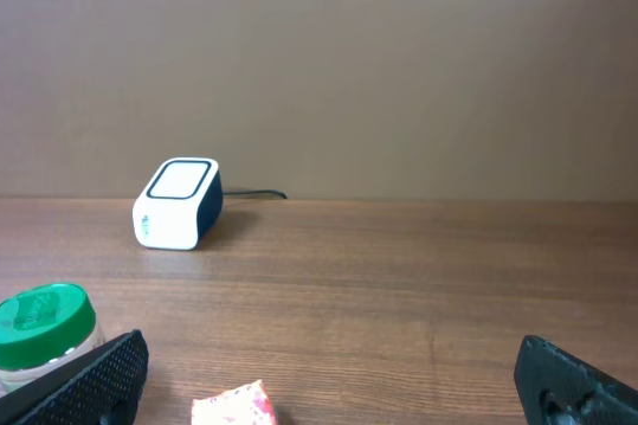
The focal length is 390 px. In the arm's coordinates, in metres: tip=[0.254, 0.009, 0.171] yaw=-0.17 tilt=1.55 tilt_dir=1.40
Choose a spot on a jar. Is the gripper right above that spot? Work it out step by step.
Jar: at (29, 329)
Where the gripper would land: below the picture
Offset right in the picture ≈ -0.204 m
Offset up in the picture ≈ 0.121 m
Picture right, in the arm's axes = (cos(yaw), sin(yaw)) = (cos(-0.17), sin(-0.17)) = (0.986, -0.169)
Picture up, in the arm's axes = (-sin(yaw), cos(yaw)) = (0.169, 0.986)
Move = offset right * picture right + offset up * picture up = -0.204 * (0.986, -0.169) + 0.121 * (0.169, 0.986) = (-0.181, 0.154) m
Goal = tip + move = (0.254, 0.009) + (-0.181, 0.154) = (0.073, 0.163) m
Distance to move = sqrt((-0.181)^2 + 0.154^2) = 0.238 m
Lined up (within 0.02 m)? 0.238 >= 0.02, so no
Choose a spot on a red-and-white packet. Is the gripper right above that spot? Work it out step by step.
Red-and-white packet: at (231, 407)
Where the gripper would land: below the picture
Offset right in the picture ≈ -0.070 m
Offset up in the picture ≈ 0.103 m
Picture right, in the arm's axes = (cos(yaw), sin(yaw)) = (cos(-0.17), sin(-0.17)) = (0.986, -0.169)
Picture up, in the arm's axes = (-sin(yaw), cos(yaw)) = (0.169, 0.986)
Move = offset right * picture right + offset up * picture up = -0.070 * (0.986, -0.169) + 0.103 * (0.169, 0.986) = (-0.052, 0.113) m
Goal = tip + move = (0.254, 0.009) + (-0.052, 0.113) = (0.202, 0.122) m
Distance to move = sqrt((-0.052)^2 + 0.113^2) = 0.124 m
Lined up (within 0.02 m)? 0.124 >= 0.02, so no
